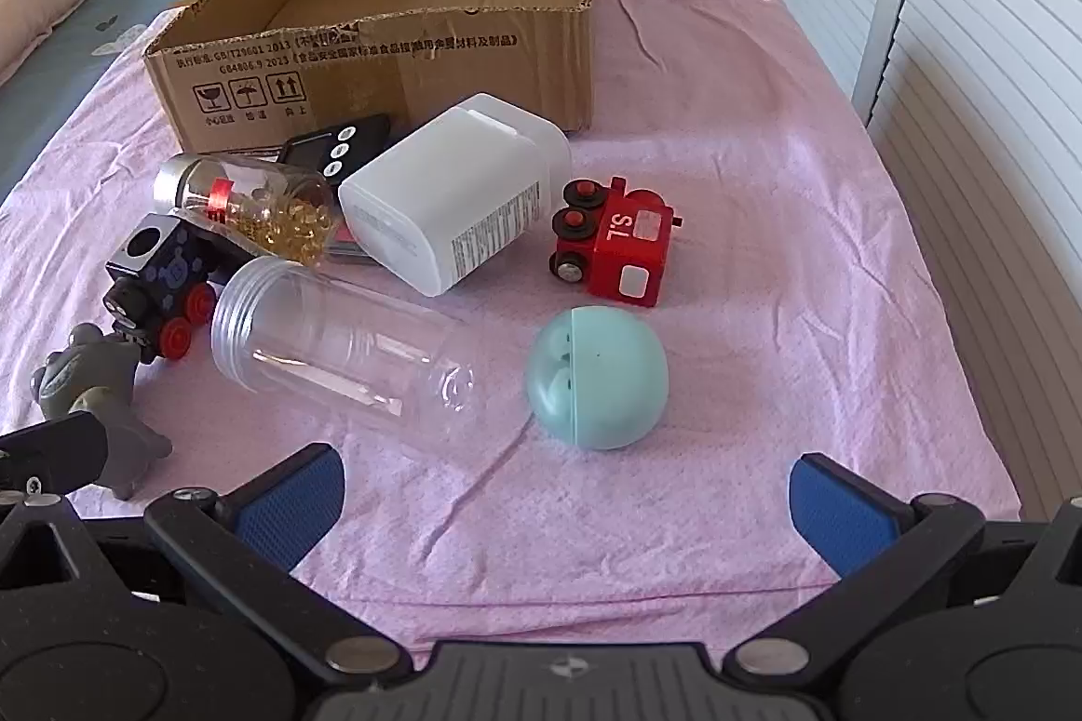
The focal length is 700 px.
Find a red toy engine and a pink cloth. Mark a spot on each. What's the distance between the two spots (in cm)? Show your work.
Red toy engine: at (610, 233), depth ≈ 28.1 cm
Pink cloth: at (802, 325), depth ≈ 28.1 cm
Gap across the image ≈ 9.0 cm
Depth gap = 28.1 − 28.1 = 0.0 cm
Total distance = √(gap across the image² + depth gap²) = √(9.0² + 0.0²) = 9.0 cm
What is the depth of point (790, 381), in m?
0.263
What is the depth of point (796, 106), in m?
0.381
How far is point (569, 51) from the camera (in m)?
0.328
